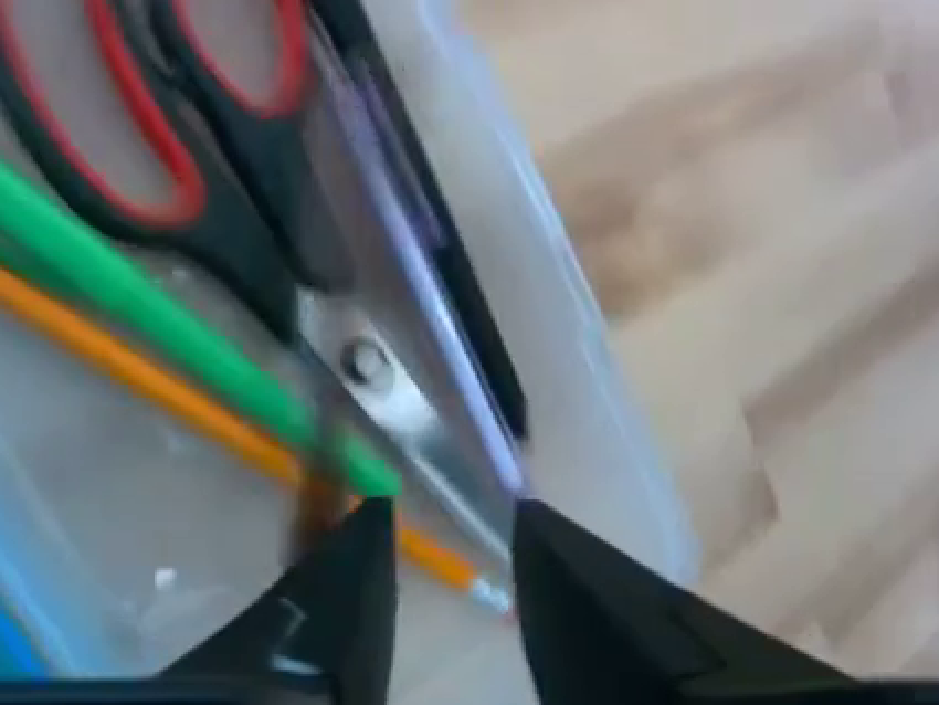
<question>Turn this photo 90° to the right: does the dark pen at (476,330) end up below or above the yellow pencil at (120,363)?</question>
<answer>Below.</answer>
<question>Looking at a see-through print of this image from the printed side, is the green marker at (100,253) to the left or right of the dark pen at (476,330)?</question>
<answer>Left.</answer>
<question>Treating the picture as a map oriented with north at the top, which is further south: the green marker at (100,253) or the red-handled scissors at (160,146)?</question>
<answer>The green marker.</answer>
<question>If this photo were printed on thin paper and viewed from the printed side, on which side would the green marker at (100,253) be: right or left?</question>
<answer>Left.</answer>
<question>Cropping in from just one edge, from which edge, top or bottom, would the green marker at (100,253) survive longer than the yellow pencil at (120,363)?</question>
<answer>Bottom.</answer>
